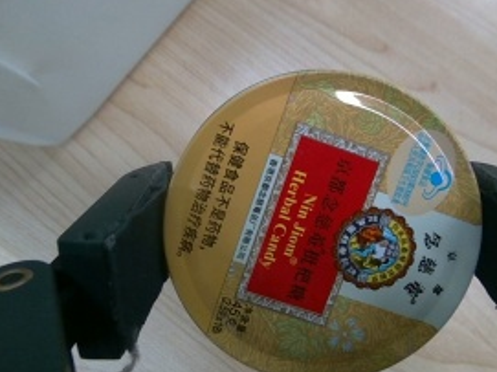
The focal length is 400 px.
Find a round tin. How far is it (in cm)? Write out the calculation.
Location: (321, 224)
Edge pixels: (165, 226), (479, 226)
Span in pixels = 479 - 165 = 314 px
Real span: about 5.9 cm
Distance = focal length * real span / span in pixels = 400 * 5.9 / 314 = 7.5 cm
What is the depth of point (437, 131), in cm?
7.2
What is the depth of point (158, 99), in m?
0.20
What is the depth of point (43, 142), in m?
0.17
